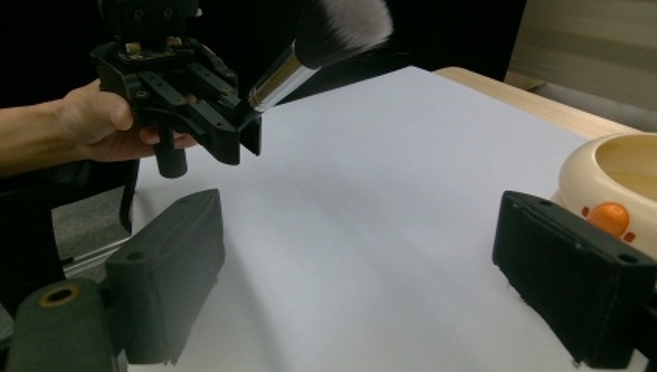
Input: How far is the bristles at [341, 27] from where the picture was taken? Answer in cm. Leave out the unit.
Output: 10.8
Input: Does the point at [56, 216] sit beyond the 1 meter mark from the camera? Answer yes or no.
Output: Yes
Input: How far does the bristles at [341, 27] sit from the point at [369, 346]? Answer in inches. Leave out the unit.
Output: 7.8
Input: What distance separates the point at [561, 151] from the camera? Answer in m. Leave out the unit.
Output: 0.371
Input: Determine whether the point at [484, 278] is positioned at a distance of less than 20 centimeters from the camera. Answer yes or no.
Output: No
